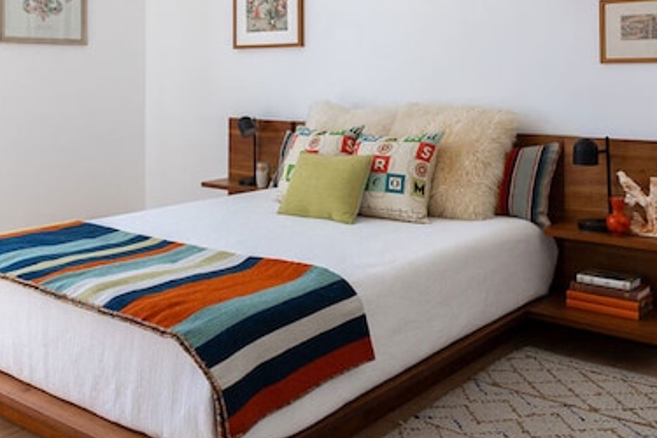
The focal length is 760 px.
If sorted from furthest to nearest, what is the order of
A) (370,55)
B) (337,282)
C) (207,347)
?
(370,55) > (337,282) > (207,347)

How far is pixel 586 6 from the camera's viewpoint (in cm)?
328

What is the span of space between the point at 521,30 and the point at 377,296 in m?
1.76

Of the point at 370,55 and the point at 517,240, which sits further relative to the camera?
the point at 370,55

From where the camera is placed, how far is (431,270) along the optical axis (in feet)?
8.46

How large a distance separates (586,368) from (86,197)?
3238 mm

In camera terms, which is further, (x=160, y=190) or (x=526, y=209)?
(x=160, y=190)

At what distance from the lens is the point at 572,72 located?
3351 millimetres

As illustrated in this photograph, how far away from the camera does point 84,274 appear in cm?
227

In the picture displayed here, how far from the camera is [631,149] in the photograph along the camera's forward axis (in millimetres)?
3174

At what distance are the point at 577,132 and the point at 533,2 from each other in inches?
24.6

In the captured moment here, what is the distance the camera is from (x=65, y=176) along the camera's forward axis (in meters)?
4.70

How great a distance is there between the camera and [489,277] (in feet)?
9.58

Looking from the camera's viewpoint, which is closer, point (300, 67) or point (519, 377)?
point (519, 377)

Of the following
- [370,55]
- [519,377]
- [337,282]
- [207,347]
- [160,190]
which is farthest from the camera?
[160,190]

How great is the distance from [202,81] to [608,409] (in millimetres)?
3187

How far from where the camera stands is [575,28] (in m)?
3.32

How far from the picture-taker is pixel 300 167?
3341 mm

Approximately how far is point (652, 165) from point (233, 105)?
8.24 feet

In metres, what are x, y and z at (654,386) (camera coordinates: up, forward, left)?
(-0.60, 2.80, -1.18)

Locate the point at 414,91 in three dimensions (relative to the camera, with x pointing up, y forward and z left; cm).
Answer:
(65, 385, -44)

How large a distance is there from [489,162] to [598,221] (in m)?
0.51

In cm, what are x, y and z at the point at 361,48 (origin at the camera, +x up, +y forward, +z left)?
(92, 403, -18)
